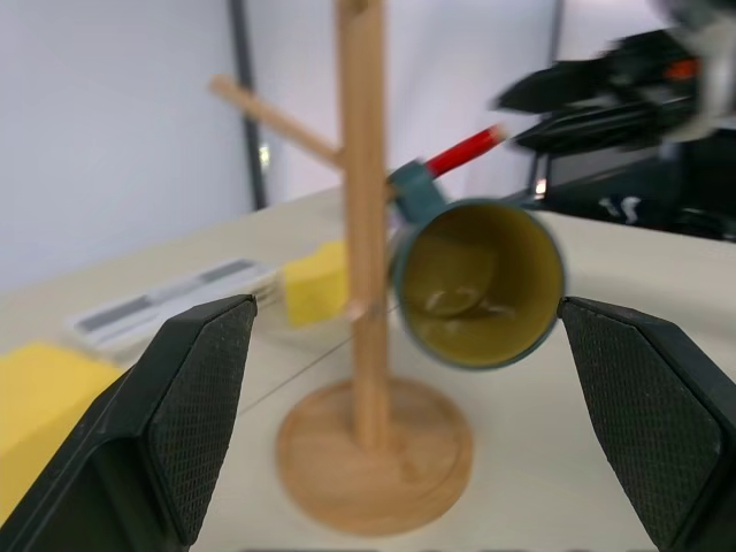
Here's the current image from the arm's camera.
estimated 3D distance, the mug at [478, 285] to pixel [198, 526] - 196mm
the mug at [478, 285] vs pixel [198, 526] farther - the mug at [478, 285]
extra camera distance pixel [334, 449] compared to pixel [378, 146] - 75mm
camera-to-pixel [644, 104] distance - 247mm
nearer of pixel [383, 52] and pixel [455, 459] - pixel [383, 52]
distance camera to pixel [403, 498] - 251mm
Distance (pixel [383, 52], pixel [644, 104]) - 155mm
